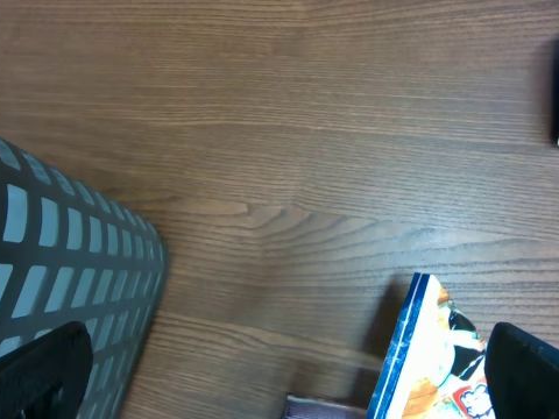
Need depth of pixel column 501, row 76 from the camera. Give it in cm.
about 39cm

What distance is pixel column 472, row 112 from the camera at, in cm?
about 38cm

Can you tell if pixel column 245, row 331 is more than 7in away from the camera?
yes

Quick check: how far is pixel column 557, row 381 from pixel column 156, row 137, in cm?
about 43cm

